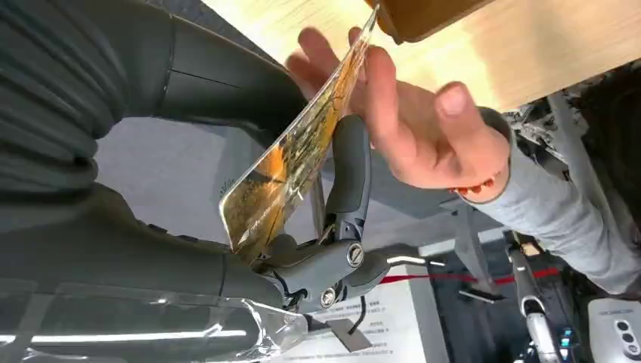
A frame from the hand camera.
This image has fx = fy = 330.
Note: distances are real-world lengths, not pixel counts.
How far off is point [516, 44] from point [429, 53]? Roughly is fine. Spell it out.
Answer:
Ten centimetres
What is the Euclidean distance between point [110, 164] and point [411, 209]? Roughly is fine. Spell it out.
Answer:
Two hundred eighty-four centimetres
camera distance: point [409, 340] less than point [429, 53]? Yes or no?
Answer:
No
